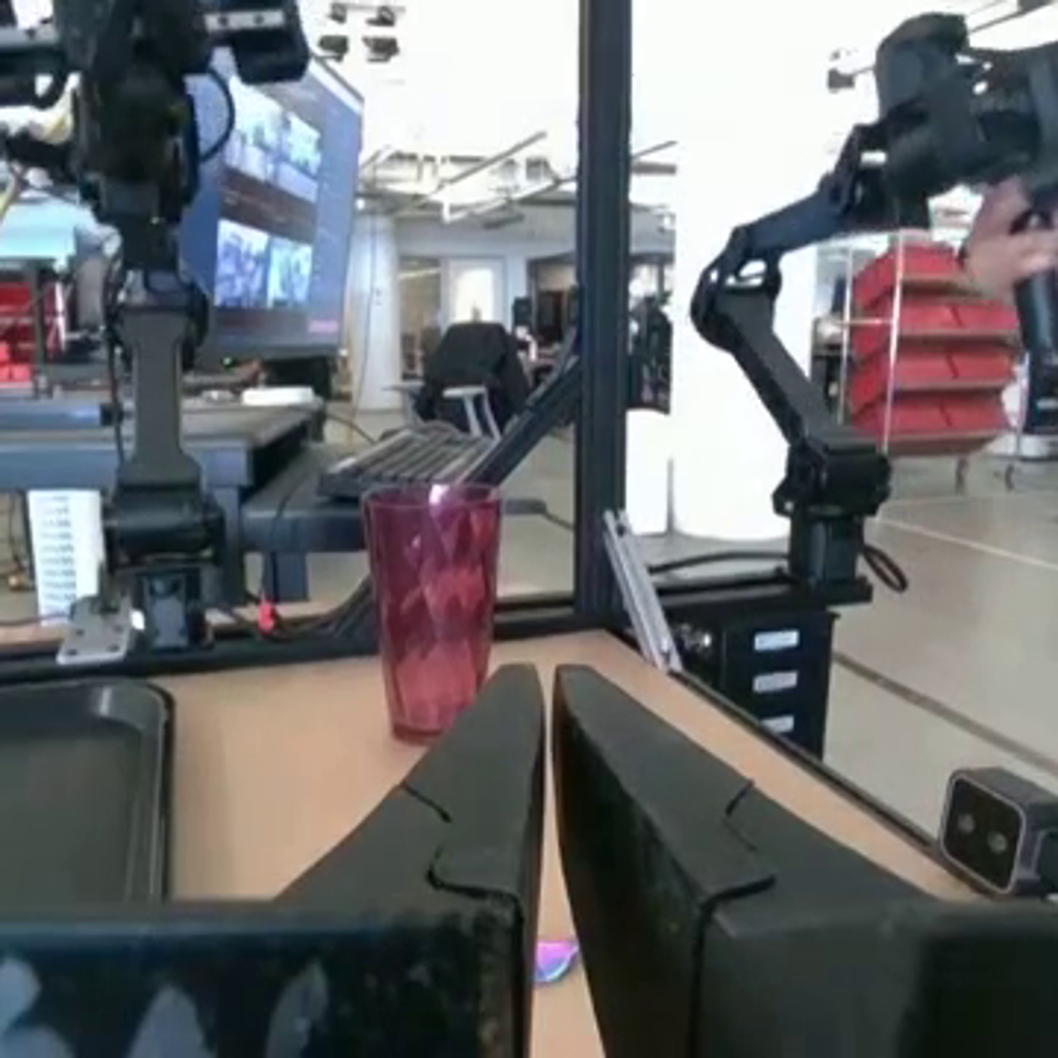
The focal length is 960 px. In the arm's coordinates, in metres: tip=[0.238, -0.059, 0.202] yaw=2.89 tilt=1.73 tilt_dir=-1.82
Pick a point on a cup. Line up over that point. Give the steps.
Cup: pixel (433, 603)
Going straight down, the gripper lands: below the image
Gap right in the image ≈ -0.029 m
Gap up in the image ≈ 0.426 m
Image right, in the arm's axes = (cos(yaw), sin(yaw)) = (cos(2.89), sin(2.89)) = (-0.969, 0.249)
Image up, in the arm's axes = (-sin(yaw), cos(yaw)) = (-0.249, -0.969)
Move = gap right * image right + gap up * image up = -0.029 * (-0.969, 0.249) + 0.426 * (-0.249, -0.969) = (-0.078, -0.420) m
Target = tip + move = (0.238, -0.059) + (-0.078, -0.420) = (0.160, -0.479) m
Distance to move = sqrt((-0.078)^2 + (-0.420)^2) = 0.427 m
Already lined up (within 0.02 m)? 0.427 >= 0.02, so no
